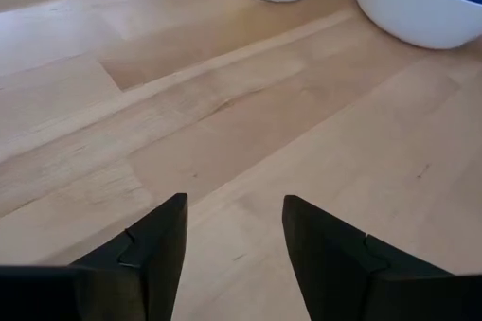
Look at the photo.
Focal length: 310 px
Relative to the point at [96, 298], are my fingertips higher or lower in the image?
In the image, the fingertips appear higher than the point at [96, 298].
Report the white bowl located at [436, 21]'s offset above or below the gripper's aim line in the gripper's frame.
Go 75 mm up.
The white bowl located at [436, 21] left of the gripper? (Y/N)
N
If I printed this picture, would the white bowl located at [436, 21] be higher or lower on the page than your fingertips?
In the picture, the white bowl located at [436, 21] appears higher than the fingertips.
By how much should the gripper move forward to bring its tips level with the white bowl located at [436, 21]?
I'd say 219 mm.
